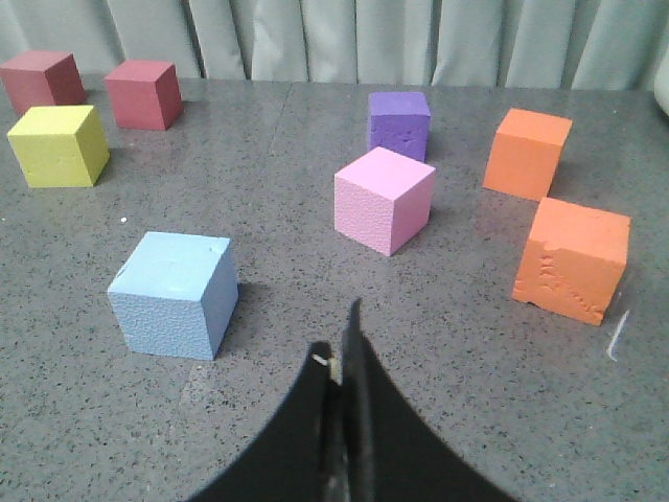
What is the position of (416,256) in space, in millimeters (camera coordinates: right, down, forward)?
(72, 15, 434)

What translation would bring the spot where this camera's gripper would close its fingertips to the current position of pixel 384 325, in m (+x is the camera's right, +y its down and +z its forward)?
(0.036, 0.031, 0.258)

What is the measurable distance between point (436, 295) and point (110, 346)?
240 mm

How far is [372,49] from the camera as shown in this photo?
696 millimetres

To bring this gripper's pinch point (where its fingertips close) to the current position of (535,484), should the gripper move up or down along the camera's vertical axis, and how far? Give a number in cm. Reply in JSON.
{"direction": "down", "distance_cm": 10.3}

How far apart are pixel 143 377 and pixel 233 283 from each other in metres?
0.087

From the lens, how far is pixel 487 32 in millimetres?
671

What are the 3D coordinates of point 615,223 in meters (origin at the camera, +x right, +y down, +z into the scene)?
(0.202, -0.011, 0.370)

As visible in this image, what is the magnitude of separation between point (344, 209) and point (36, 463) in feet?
0.905

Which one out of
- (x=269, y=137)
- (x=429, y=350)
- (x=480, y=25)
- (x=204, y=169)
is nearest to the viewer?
(x=429, y=350)

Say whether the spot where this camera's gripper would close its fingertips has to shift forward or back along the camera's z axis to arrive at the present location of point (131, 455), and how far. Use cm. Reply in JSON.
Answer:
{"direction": "forward", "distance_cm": 18.3}

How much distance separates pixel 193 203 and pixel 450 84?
1.352ft

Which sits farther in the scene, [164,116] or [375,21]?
[375,21]

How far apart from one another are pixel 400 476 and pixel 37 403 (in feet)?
1.087

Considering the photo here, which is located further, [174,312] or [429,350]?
[429,350]

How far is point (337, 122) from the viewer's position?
629 millimetres

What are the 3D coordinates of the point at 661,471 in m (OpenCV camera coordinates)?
(0.186, 0.131, 0.291)

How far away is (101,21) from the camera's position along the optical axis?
69.9cm

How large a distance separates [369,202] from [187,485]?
23.6cm

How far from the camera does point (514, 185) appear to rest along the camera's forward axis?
0.498 meters

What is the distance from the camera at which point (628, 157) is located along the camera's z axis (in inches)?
22.12

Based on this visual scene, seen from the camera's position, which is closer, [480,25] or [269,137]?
[269,137]

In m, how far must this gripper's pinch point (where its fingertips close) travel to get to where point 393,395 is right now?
0.030

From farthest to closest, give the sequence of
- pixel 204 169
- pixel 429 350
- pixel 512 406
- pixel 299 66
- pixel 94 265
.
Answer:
pixel 299 66 → pixel 204 169 → pixel 94 265 → pixel 429 350 → pixel 512 406

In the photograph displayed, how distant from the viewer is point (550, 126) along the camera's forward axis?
1.589 ft

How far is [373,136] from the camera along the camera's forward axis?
0.528 m

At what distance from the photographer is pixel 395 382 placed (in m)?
0.337
